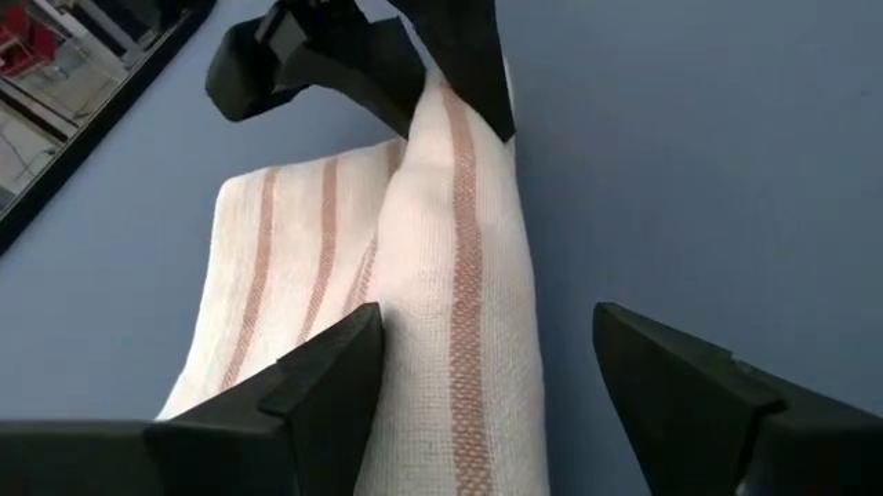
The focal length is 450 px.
Please say if the cloth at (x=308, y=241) is on the left or right of the tool. I'm going with left.
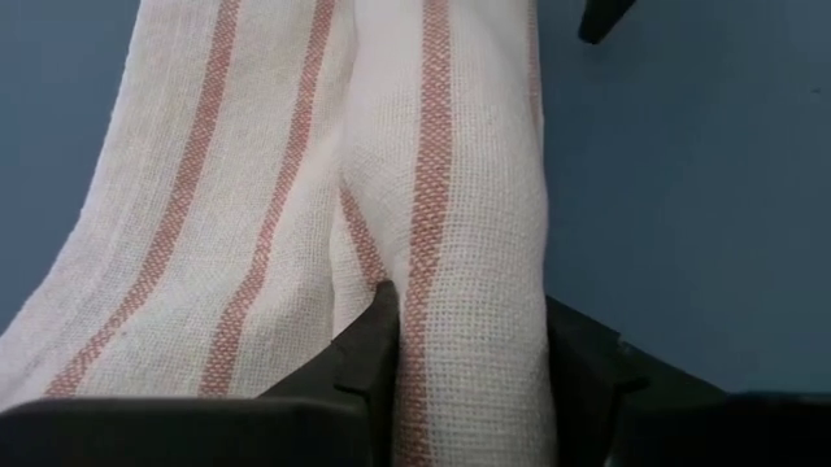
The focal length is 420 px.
Please say if the cloth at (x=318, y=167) is on the left or right of the tool. I'm going with left.
